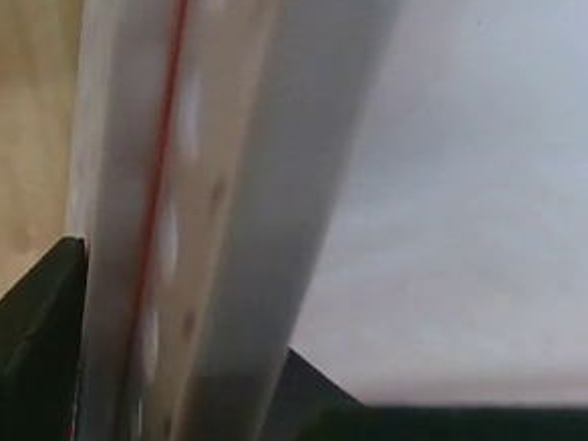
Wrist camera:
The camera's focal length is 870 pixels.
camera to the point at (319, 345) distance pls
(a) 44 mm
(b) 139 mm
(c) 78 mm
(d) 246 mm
d
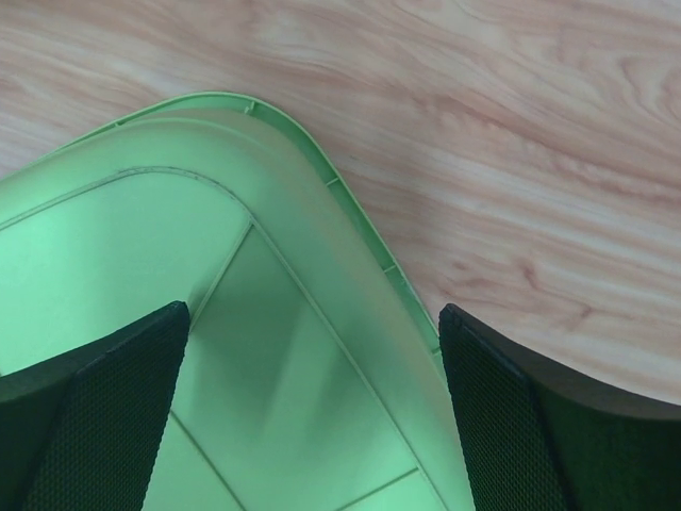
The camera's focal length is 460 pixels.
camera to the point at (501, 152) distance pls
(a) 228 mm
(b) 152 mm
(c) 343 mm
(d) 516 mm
a
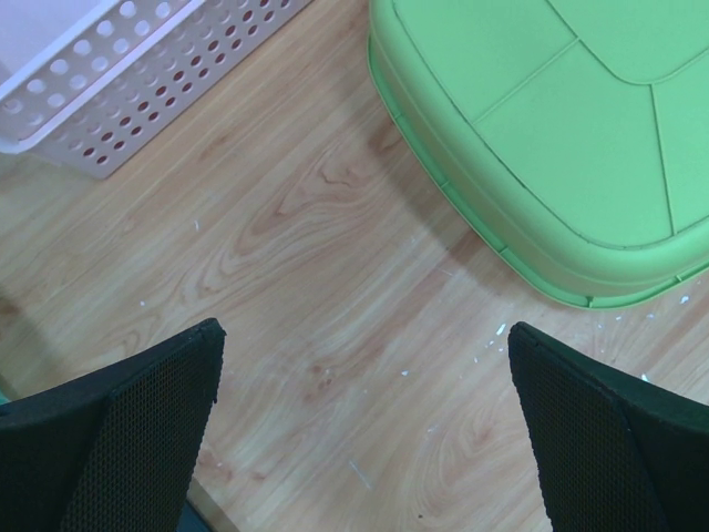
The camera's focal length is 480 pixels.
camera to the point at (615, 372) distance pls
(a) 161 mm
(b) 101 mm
b
